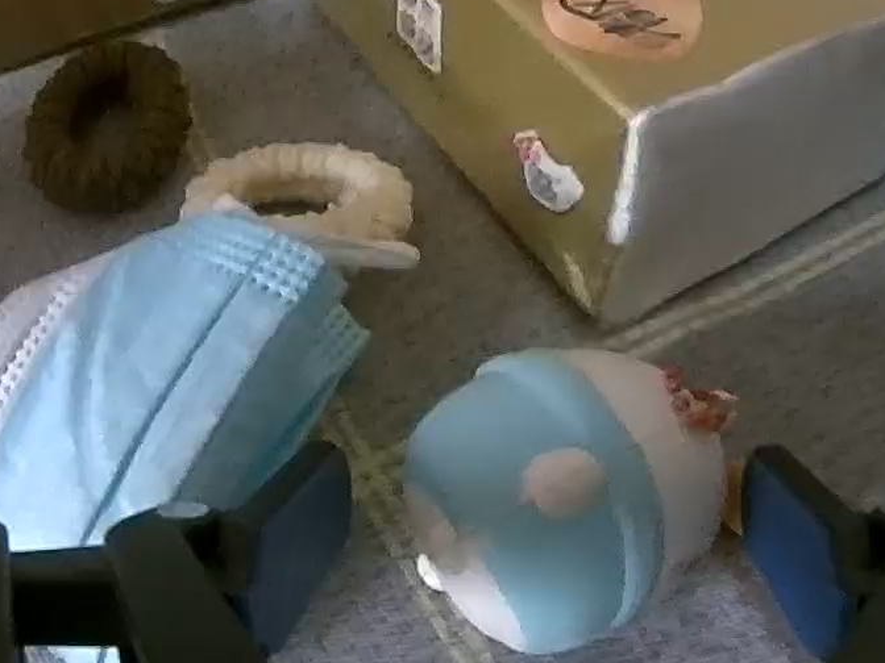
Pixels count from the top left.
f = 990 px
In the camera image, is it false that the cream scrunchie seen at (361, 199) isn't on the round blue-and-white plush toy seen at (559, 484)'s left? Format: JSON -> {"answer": "yes"}
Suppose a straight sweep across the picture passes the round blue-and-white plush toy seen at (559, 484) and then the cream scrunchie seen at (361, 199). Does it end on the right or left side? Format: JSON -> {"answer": "left"}
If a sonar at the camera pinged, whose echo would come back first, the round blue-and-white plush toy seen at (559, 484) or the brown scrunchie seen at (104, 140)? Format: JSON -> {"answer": "the round blue-and-white plush toy"}
